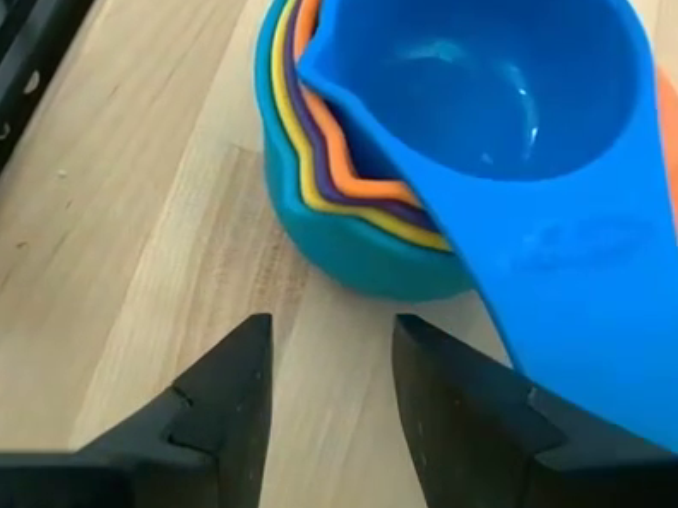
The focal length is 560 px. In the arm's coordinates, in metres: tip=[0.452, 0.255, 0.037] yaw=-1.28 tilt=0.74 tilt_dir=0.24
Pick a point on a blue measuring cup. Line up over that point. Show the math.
Blue measuring cup: at (476, 62)
Going straight down, the gripper lands at: (319, 381)
Error right in the image: about 0.033 m
Error up in the image: about 0.064 m
Image right, in the arm's axes = (cos(yaw), sin(yaw)) = (cos(-1.28), sin(-1.28)) = (0.287, -0.958)
Image up, in the arm's axes = (-sin(yaw), cos(yaw)) = (0.958, 0.287)
Move = error right * image right + error up * image up = 0.033 * (0.287, -0.958) + 0.064 * (0.958, 0.287) = (0.071, -0.013) m
New position = tip + move = (0.452, 0.255) + (0.071, -0.013) = (0.523, 0.242) m
Length of the move = sqrt(0.071^2 + (-0.013)^2) = 0.072 m
Lined up before moving (within 0.02 m)? 0.072 >= 0.02, so no
